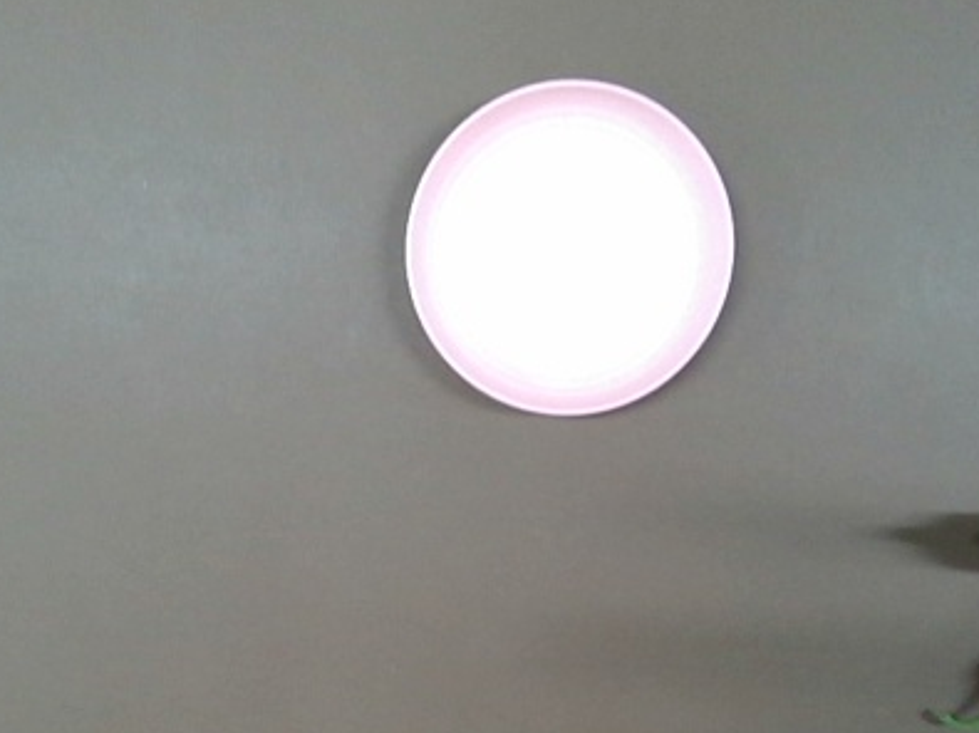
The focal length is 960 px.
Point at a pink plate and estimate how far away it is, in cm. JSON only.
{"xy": [571, 221], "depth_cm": 59.5}
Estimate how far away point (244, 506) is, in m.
0.641
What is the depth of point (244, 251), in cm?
61.3
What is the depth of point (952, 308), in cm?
60.4
